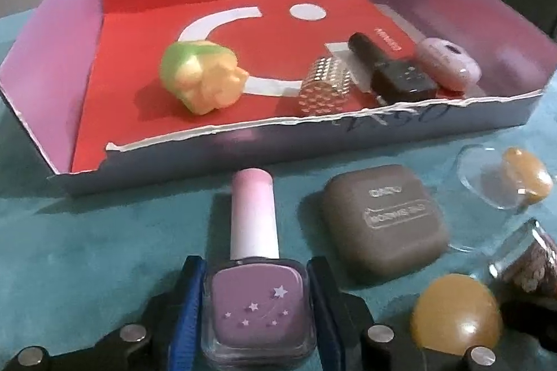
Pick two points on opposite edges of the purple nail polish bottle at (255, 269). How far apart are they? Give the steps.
Physical size ~ 3.0 cm
Edge pixels: (208, 273), (301, 266)
Apparent size = sqrt((301 - 208)**2 + (273 - 266)**2) = 93 px
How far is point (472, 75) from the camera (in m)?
0.20
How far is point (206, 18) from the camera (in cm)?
26.6
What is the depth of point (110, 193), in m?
0.15
